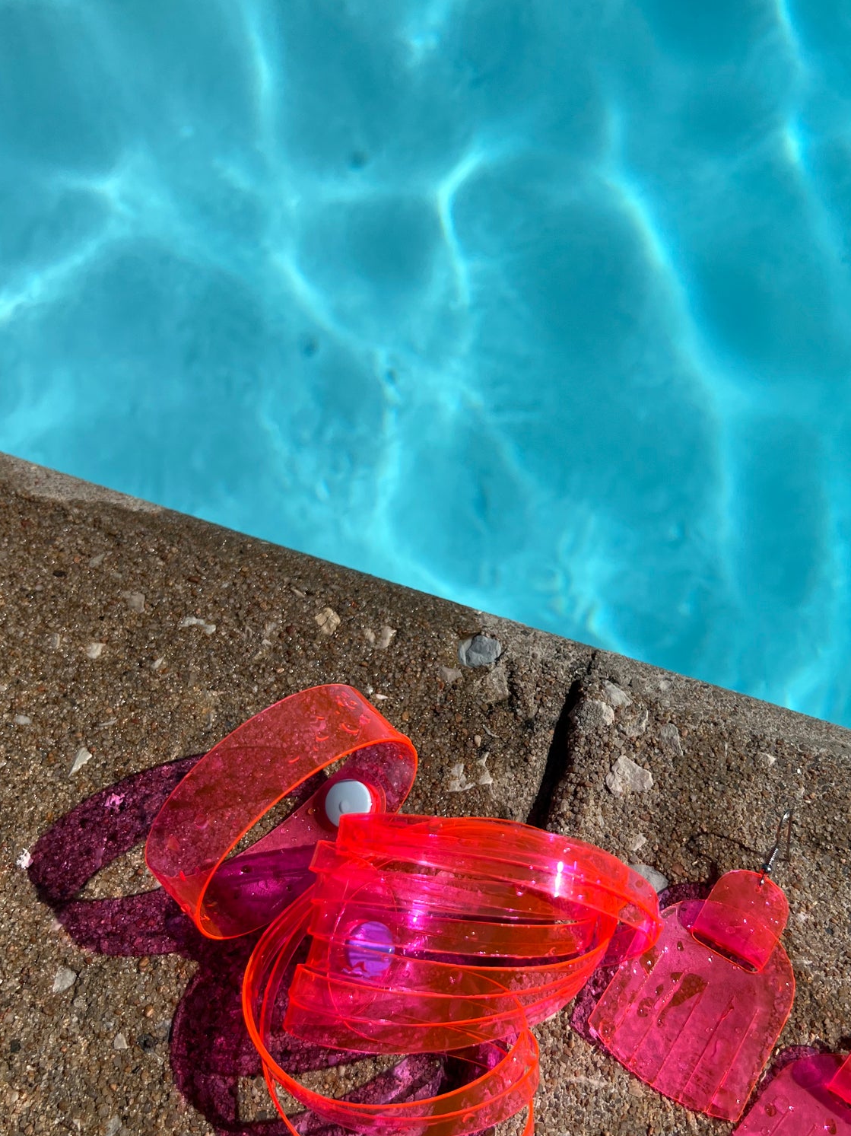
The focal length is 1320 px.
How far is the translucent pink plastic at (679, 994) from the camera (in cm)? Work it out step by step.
Endpoints: (763, 873), (656, 1089)
Real span ≈ 6.2 cm
Apparent span = √((763 − 656)² + (1089 − 873)²) = 241 px
Distance = focal length × real span ÷ apparent span = 1320 × 6.2 ÷ 241 = 34.0 cm
